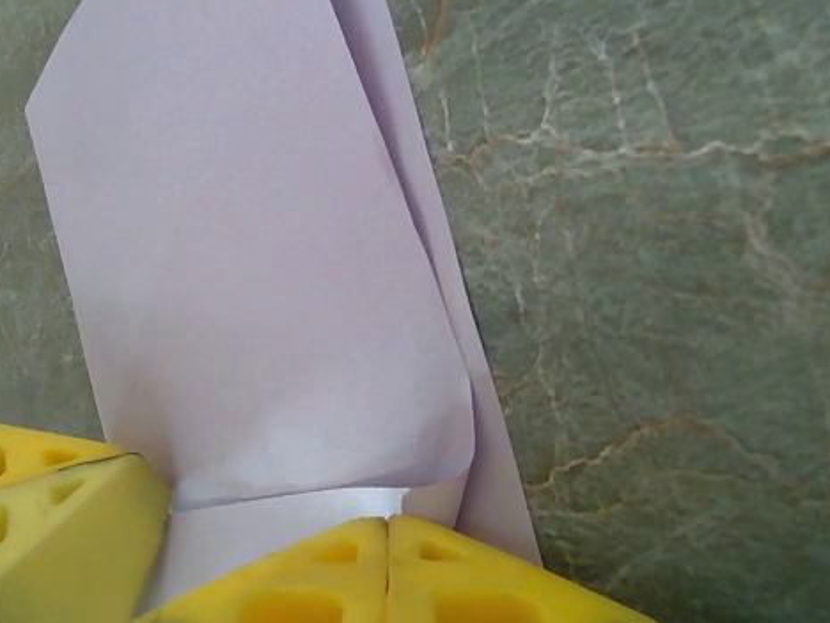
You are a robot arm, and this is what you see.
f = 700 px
up or down in the cam view to aim at the paper @ <281, 339> Up
Is the gripper to the left of the paper @ <281, 339> in the image? Reply YES or NO. NO
How far forward is the paper @ <281, 339>, measured from the fingertips along where the gripper points? Round it. Say it as you would aloud. One inch
